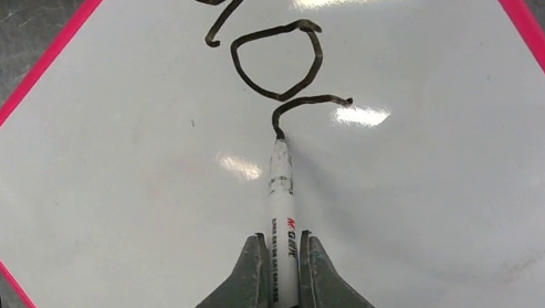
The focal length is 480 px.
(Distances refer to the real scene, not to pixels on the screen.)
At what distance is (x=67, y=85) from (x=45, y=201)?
0.221 ft

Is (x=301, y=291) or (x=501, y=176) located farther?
(x=501, y=176)

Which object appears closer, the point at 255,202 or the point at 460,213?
the point at 460,213

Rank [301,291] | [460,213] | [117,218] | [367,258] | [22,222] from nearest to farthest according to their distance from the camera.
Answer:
1. [301,291]
2. [460,213]
3. [367,258]
4. [117,218]
5. [22,222]

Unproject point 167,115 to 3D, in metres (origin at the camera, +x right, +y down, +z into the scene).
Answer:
(-0.045, -0.016, 0.210)

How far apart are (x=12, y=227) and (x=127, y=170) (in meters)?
0.093

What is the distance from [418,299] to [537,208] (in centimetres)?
5.8

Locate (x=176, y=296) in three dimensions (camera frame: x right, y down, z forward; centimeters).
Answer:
(-4.8, 7.2, 23.8)

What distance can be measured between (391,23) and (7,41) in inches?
10.99

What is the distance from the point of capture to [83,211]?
24.6 centimetres

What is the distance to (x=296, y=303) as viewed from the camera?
0.301 ft

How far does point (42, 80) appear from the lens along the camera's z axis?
23.3 cm

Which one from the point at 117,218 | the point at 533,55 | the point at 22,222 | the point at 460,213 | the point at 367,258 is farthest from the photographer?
the point at 22,222

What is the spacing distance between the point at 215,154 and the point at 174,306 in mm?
89

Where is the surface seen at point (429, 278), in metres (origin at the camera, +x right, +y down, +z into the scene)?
(0.062, 0.049, 0.182)

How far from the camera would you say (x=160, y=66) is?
205 mm

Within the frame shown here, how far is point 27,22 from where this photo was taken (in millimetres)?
338

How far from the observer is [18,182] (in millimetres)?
258

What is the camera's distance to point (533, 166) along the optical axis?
0.156 m

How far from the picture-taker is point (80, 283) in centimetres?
26.2

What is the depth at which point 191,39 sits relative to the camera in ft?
0.642

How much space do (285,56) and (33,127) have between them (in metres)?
0.140

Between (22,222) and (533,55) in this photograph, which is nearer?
(533,55)
